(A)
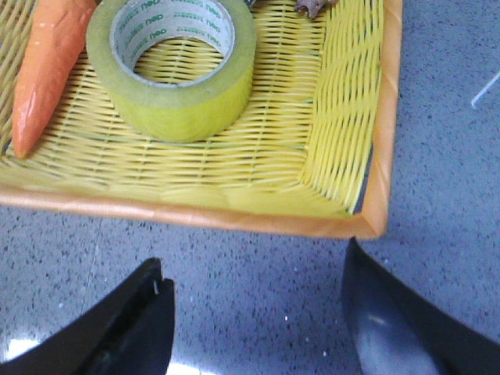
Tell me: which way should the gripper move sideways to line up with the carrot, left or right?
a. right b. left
b. left
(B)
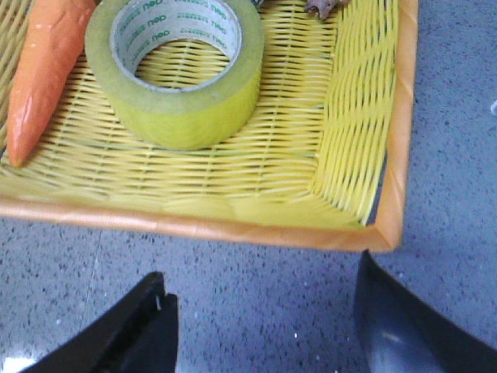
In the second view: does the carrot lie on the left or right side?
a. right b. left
b. left
